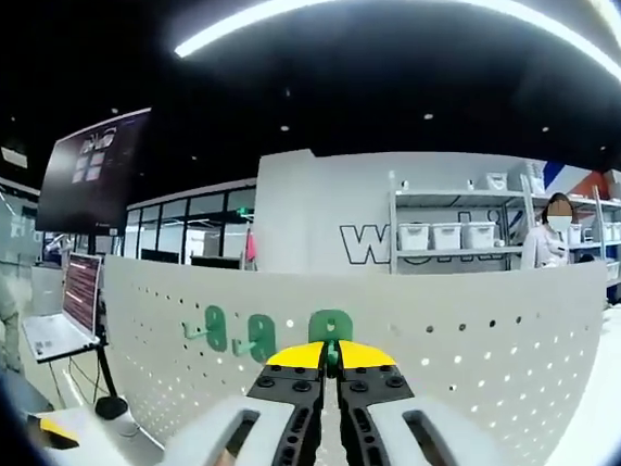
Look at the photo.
Which of the spot at pixel [206, 221] or the spot at pixel [283, 98] is the shorter distance from the camera? Answer: I'd say the spot at pixel [283, 98].
Which of the spot at pixel [290, 164] or the spot at pixel [400, 356] is the shorter distance from the camera? Answer: I'd say the spot at pixel [400, 356].
Which of the spot at pixel [278, 199] or the spot at pixel [410, 93] is the shorter distance from the camera? Answer: I'd say the spot at pixel [410, 93].
Please give distance of the spot at pixel [410, 93] from the spot at pixel [400, 356]. No need to be exact. Answer: Looks like 236 cm.
